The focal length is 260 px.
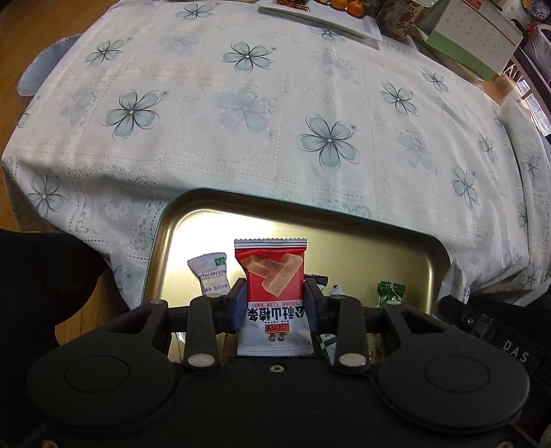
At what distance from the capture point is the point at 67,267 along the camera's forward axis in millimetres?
198

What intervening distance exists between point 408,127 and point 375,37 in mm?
216

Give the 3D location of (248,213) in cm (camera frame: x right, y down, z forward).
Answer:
(-3.0, -1.2, 25.1)

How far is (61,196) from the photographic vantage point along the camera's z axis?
257mm

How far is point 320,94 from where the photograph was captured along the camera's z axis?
0.323m

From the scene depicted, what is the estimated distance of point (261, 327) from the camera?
14.4cm

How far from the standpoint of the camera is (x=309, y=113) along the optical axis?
309mm

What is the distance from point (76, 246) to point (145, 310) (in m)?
0.239

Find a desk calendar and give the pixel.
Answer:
(482, 31)

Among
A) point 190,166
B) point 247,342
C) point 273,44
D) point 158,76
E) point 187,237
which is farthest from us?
point 273,44

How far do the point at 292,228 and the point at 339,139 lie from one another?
0.136 meters

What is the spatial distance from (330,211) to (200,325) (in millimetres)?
178

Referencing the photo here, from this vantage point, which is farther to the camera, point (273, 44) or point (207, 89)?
point (273, 44)

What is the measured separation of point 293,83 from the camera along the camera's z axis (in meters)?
0.320

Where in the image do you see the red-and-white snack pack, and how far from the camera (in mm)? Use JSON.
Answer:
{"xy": [273, 296], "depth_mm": 152}

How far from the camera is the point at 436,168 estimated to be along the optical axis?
334 millimetres

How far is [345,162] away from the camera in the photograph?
0.297 m

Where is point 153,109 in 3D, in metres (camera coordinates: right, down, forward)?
(-0.156, -0.144, 0.270)

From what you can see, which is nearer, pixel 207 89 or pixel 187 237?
pixel 187 237

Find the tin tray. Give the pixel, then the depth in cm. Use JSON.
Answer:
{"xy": [395, 248], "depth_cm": 27.2}
